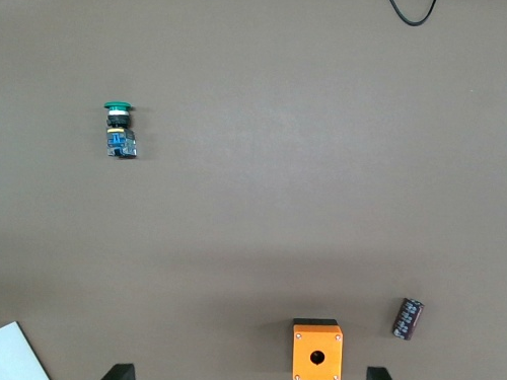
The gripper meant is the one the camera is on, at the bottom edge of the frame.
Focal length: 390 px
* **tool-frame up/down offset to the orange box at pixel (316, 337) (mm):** 145 down
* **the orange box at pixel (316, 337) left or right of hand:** right
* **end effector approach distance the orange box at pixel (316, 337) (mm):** 408
